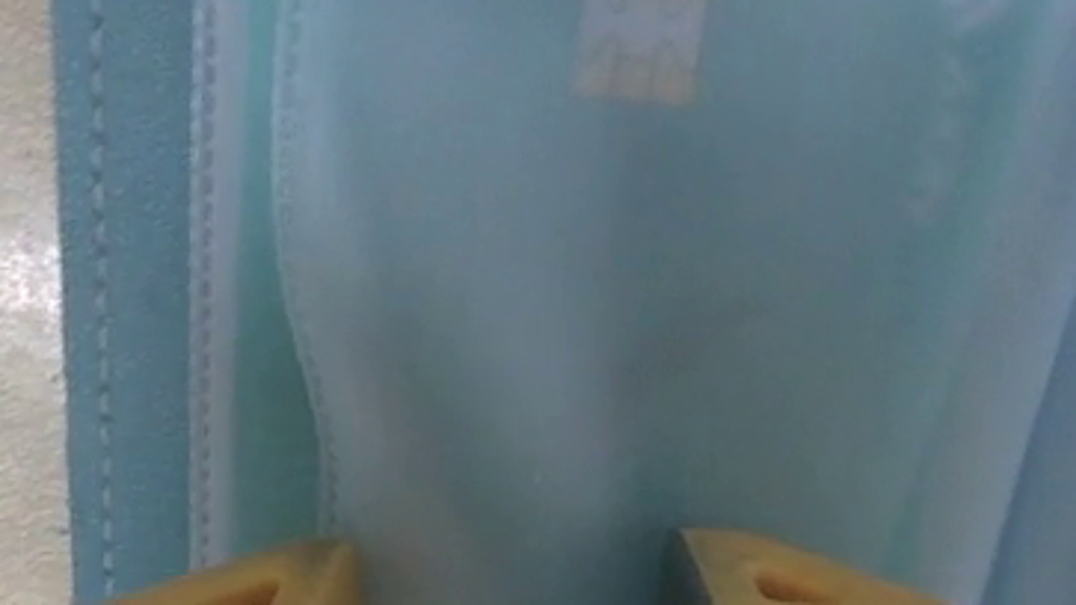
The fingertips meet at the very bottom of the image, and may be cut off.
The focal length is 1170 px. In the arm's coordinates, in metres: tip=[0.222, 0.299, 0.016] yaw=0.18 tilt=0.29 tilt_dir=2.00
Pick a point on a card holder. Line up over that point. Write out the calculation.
Card holder: at (120, 143)
Where the gripper would land: (520, 586)
Offset right in the image: about -0.031 m
Offset up in the image: about 0.036 m
Image right, in the arm's axes = (cos(yaw), sin(yaw)) = (cos(0.18), sin(0.18)) = (0.984, 0.179)
Image up, in the arm's axes = (-sin(yaw), cos(yaw)) = (-0.179, 0.984)
Move = offset right * image right + offset up * image up = -0.031 * (0.984, 0.179) + 0.036 * (-0.179, 0.984) = (-0.037, 0.030) m
Goal = tip + move = (0.222, 0.299) + (-0.037, 0.030) = (0.185, 0.329) m
Distance to move = sqrt((-0.037)^2 + 0.030^2) = 0.048 m
Lined up already (within 0.02 m)? 0.048 >= 0.02, so no
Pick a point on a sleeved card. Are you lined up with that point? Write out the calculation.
Sleeved card: at (816, 143)
Where the gripper would land: (520, 586)
Offset right in the image: about 0.021 m
Offset up in the image: about 0.037 m
Image right, in the arm's axes = (cos(yaw), sin(yaw)) = (cos(0.18), sin(0.18)) = (0.984, 0.179)
Image up, in the arm's axes = (-sin(yaw), cos(yaw)) = (-0.179, 0.984)
Move = offset right * image right + offset up * image up = 0.021 * (0.984, 0.179) + 0.037 * (-0.179, 0.984) = (0.014, 0.040) m
Goal = tip + move = (0.222, 0.299) + (0.014, 0.040) = (0.236, 0.339) m
Distance to move = sqrt(0.014^2 + 0.040^2) = 0.042 m
Lined up (within 0.02 m)? 0.042 >= 0.02, so no
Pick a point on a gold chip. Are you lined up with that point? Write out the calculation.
Gold chip: at (650, 25)
Where the gripper would land: (520, 586)
Offset right in the image: about 0.009 m
Offset up in the image: about 0.046 m
Image right, in the arm's axes = (cos(yaw), sin(yaw)) = (cos(0.18), sin(0.18)) = (0.984, 0.179)
Image up, in the arm's axes = (-sin(yaw), cos(yaw)) = (-0.179, 0.984)
Move = offset right * image right + offset up * image up = 0.009 * (0.984, 0.179) + 0.046 * (-0.179, 0.984) = (0.001, 0.047) m
Goal = tip + move = (0.222, 0.299) + (0.001, 0.047) = (0.223, 0.346) m
Distance to move = sqrt(0.001^2 + 0.047^2) = 0.047 m
Lined up (within 0.02 m)? 0.047 >= 0.02, so no
